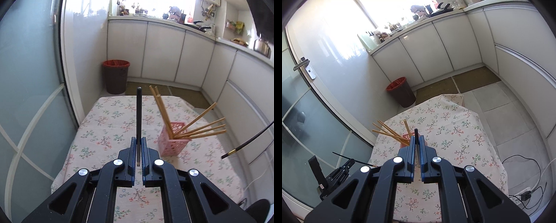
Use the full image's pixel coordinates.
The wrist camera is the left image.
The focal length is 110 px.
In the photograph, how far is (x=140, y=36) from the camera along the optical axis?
3.128ft

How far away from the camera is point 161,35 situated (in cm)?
93.0

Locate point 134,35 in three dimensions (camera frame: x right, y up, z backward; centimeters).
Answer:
(-3.3, 77.4, -94.4)

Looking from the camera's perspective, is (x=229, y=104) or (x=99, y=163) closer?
(x=99, y=163)

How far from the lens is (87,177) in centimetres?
6.3

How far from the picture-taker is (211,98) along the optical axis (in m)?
1.082

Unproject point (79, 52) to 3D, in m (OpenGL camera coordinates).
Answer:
(-0.342, 0.349, -0.529)

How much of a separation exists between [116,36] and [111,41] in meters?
0.079

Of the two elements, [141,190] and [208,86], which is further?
[208,86]

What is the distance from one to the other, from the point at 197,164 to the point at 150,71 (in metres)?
1.100

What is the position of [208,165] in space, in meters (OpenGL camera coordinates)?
(0.267, -0.201, -0.318)

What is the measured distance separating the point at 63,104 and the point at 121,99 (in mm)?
309

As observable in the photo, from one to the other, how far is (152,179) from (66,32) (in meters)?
0.409

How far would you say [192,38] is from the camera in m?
0.904

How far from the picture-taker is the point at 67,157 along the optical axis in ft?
0.973

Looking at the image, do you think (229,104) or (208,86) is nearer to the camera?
(229,104)

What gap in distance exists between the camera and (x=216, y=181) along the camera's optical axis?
26.5 cm

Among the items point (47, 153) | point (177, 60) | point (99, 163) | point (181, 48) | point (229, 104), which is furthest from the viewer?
point (177, 60)

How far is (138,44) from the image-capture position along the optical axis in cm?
100.8

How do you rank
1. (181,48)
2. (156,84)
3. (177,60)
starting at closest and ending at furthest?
(181,48) < (177,60) < (156,84)

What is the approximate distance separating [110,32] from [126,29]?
17.5 centimetres

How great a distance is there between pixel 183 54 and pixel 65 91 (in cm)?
118.6

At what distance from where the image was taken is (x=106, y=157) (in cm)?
33.2
